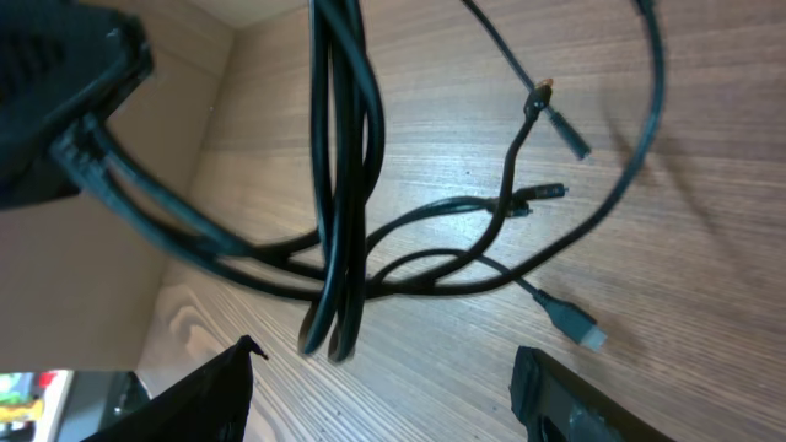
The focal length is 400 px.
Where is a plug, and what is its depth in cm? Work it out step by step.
Location: (577, 324)
Opposite edges: (560, 329), (578, 306)
Size in pixels = sqrt((578 - 560)^2 + (329 - 306)^2) = 29 px
Actual size ≈ 2.2 cm
Depth = focal length * actual size / size in pixels = 400 * 2.2 / 29 = 30.3 cm
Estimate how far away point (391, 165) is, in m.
0.47
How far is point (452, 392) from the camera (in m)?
0.35
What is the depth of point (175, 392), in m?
0.07
